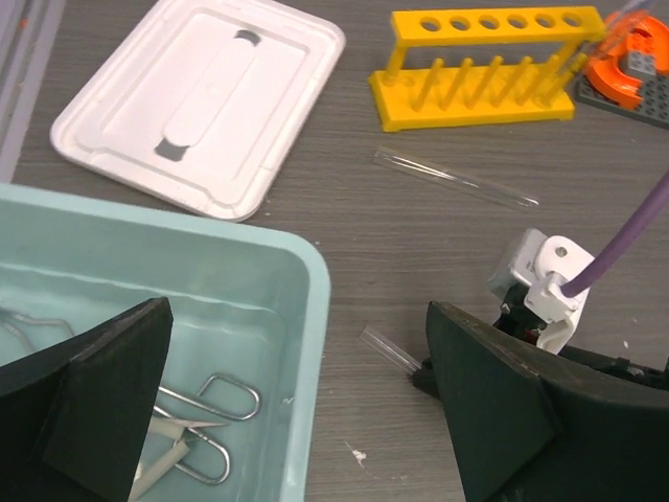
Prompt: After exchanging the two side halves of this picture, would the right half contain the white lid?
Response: yes

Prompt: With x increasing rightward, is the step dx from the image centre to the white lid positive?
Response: no

